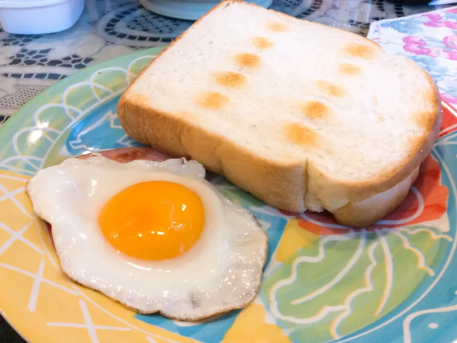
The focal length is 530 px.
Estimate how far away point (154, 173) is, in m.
0.229
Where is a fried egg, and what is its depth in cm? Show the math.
Pixel: (151, 234)
Endpoints: (27, 186), (259, 278)
Size in the image = √((259 - 27)² + (278 - 186)²) = 250 px
Actual size ≈ 9.8 cm
Distance from the camera = focal length · actual size / size in the image = 530 · 9.8 / 250 = 20.8 cm
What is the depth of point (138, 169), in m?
0.232
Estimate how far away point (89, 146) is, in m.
0.249
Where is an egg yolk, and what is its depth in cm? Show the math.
Pixel: (153, 220)
Endpoints: (98, 224), (204, 217)
Size in the image = √((204 - 98)² + (224 - 217)²) = 106 px
Actual size ≈ 4.2 cm
Distance from the camera = focal length · actual size / size in the image = 530 · 4.2 / 106 = 21.0 cm
